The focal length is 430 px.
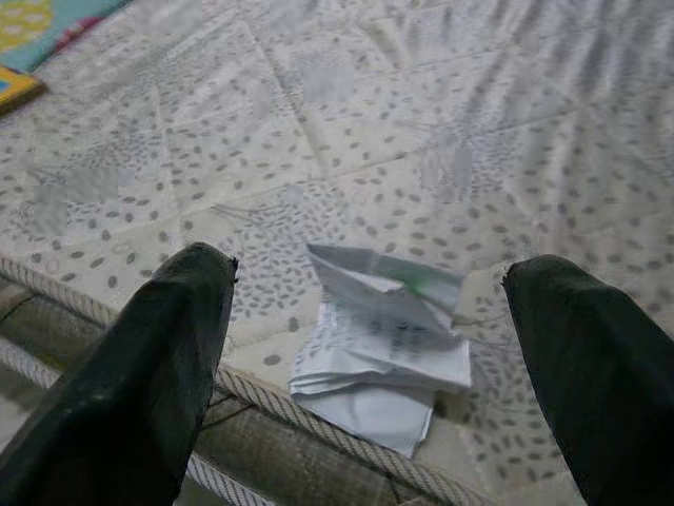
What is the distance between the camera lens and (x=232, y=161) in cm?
30.3

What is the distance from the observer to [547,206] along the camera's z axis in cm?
26.0

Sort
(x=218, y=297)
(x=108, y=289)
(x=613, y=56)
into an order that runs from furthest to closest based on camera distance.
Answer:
(x=613, y=56), (x=108, y=289), (x=218, y=297)

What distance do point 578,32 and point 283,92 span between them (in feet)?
0.890

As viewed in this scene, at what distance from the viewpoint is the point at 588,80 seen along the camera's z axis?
0.336 m

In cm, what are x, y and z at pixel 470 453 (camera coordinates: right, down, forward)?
(5.7, 8.7, 18.1)

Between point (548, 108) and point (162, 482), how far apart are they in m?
0.344

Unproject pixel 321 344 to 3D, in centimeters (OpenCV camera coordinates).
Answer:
(-0.7, 4.6, 21.0)

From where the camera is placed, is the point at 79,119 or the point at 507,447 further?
the point at 79,119

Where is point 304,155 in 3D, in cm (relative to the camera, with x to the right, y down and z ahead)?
(-2.1, -6.6, 30.1)

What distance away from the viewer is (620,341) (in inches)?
2.54

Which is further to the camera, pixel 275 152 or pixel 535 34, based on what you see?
pixel 535 34

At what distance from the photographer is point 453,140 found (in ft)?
0.985

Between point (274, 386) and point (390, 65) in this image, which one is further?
point (390, 65)

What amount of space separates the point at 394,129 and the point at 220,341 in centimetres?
25.3

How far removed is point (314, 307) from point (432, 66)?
0.245 meters

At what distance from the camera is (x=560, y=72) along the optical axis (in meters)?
0.345

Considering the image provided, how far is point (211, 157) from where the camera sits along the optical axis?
12.10 inches

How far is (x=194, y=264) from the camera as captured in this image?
84mm

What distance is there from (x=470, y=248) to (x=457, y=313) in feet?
0.143

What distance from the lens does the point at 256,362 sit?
213 mm

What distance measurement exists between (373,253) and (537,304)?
0.124 m

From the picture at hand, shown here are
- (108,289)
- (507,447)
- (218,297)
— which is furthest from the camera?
(108,289)
